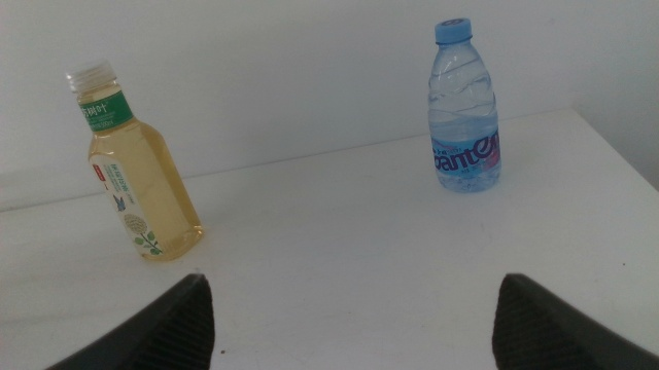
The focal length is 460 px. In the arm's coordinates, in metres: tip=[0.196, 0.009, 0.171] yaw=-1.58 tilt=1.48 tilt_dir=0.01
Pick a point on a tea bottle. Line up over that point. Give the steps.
Tea bottle: pixel (139, 176)
Going straight down, the gripper lands: below the image
Offset right in the image: about -0.206 m
Offset up in the image: about 0.310 m
Image right, in the arm's axes = (cos(yaw), sin(yaw)) = (cos(-1.58), sin(-1.58)) = (-0.009, -1.000)
Image up, in the arm's axes = (-sin(yaw), cos(yaw)) = (1.000, -0.009)
Move = offset right * image right + offset up * image up = -0.206 * (-0.009, -1.000) + 0.310 * (1.000, -0.009) = (0.312, 0.203) m
New position = tip + move = (0.196, 0.009) + (0.312, 0.203) = (0.508, 0.212) m
Length of the move = sqrt(0.312^2 + 0.203^2) = 0.372 m
Already lined up (within 0.02 m)? 0.372 >= 0.02, so no
